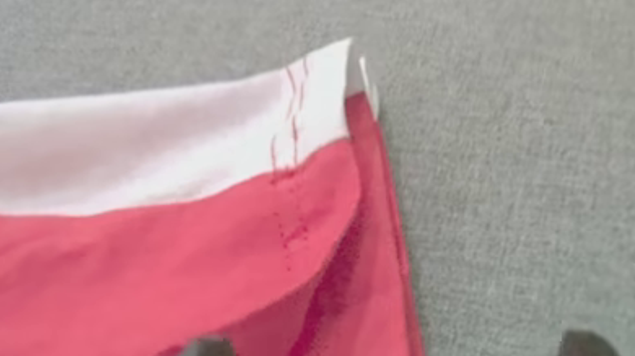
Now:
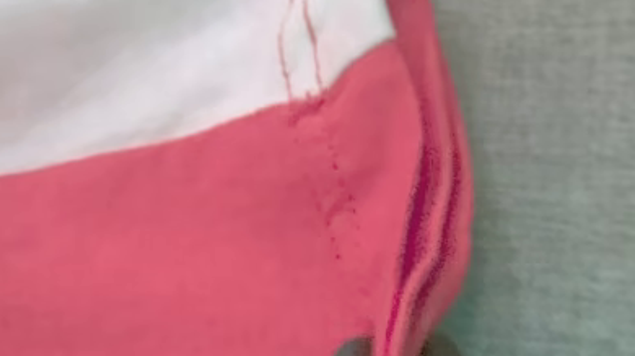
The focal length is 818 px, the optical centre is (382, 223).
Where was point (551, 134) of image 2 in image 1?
[478, 252]
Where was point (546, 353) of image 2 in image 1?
out of view
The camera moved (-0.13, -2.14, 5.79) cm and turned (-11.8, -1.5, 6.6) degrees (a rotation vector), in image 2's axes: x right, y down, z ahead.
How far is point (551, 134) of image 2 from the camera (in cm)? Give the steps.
Same point in image 1: (478, 252)
Lens distortion: small
Corrected for the turn = (478, 252) rotated by (11.8, 1.5, -6.6) degrees = (494, 70)
Parallax in y = 70 - 134 = -64 px
Pixels from centre = 70 - 223 = -153 px
Depth = (focal length × move down - pixels from centre × move ahead) / parallax = (818 × (-2.14) - (-153) × 5.79) / (-64) = (-1750.52 - (-885.87)) / (-64) = -864.65 / (-64) = 13.5 cm
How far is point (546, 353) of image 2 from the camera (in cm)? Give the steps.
Same point in image 1: out of view, so can't triangulate
Depth by eye ≈ 11.9 cm
